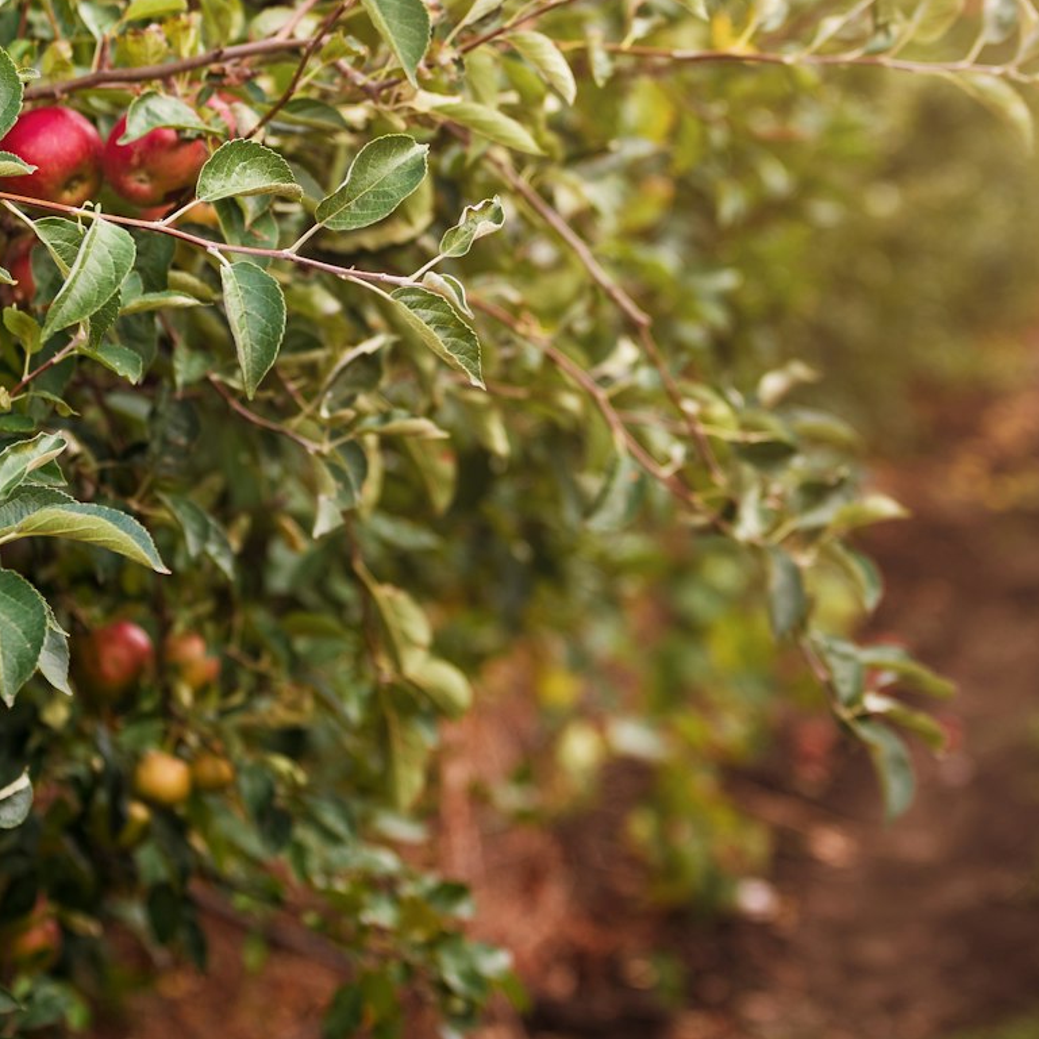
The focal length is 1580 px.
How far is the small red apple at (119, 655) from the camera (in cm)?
174.5
